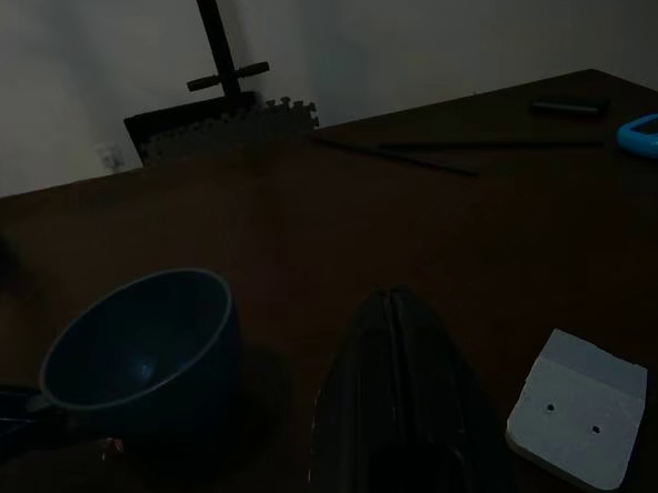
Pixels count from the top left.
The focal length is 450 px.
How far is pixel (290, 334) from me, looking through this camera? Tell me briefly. Somewhere near 28.8 centimetres.
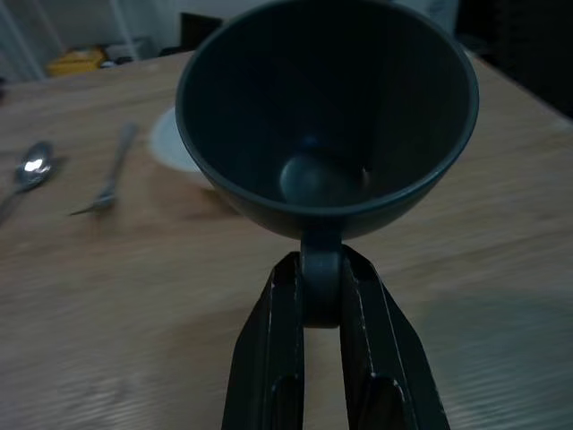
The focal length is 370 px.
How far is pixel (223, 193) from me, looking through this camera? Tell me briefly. Somewhere near 9.6 centimetres.
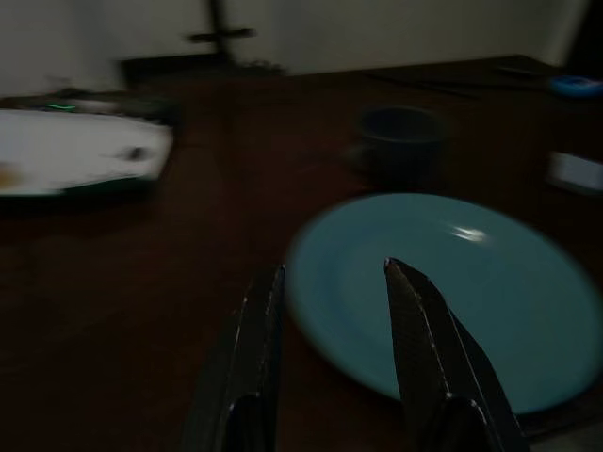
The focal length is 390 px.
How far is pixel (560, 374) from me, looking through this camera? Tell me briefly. Somewhere near 21.3 centimetres.
